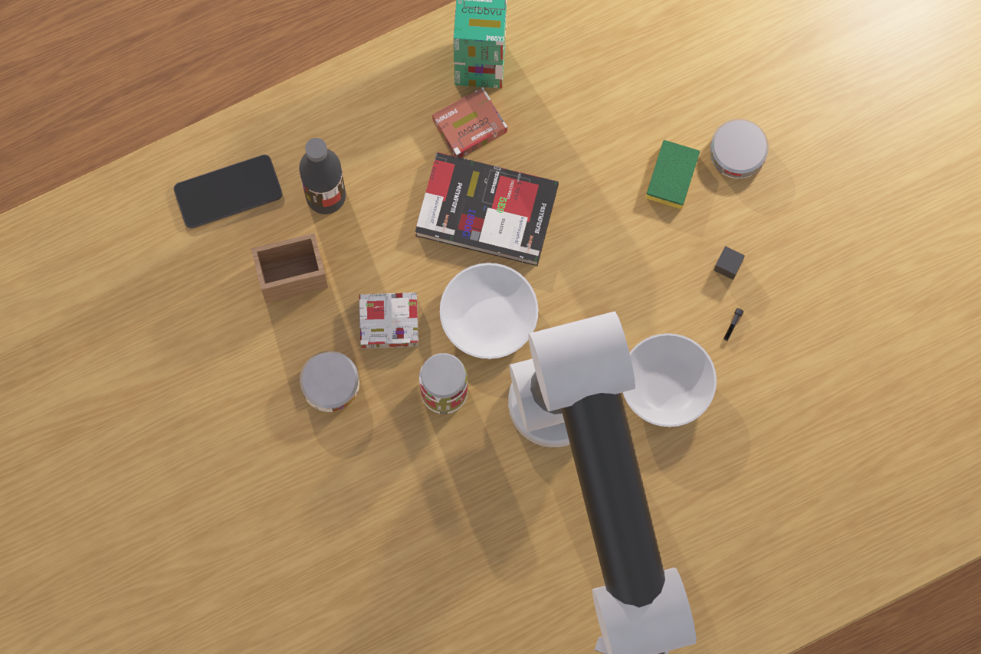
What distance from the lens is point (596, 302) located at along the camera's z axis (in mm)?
3749

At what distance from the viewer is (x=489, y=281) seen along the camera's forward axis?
12.295 ft

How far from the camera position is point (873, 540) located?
3.668m

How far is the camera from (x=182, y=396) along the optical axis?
371.4 cm

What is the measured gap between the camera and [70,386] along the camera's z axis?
3717 mm

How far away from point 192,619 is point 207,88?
56.37 inches

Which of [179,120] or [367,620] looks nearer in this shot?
[367,620]

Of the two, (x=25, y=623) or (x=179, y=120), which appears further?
(x=179, y=120)

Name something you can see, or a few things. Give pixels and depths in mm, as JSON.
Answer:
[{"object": "bolt", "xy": [733, 323], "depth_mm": 3732}, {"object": "sponge", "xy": [672, 174], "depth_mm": 3768}]

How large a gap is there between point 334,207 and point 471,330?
0.272 metres

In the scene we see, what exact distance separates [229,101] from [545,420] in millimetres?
1428

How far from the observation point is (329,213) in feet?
12.388

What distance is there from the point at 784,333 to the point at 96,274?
101.3cm

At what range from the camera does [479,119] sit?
3785 millimetres

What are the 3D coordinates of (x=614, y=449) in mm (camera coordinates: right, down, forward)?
(152, 151, 3135)

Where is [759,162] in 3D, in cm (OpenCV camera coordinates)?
(39.5, -24.2, 376.3)

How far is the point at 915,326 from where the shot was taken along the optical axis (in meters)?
3.742
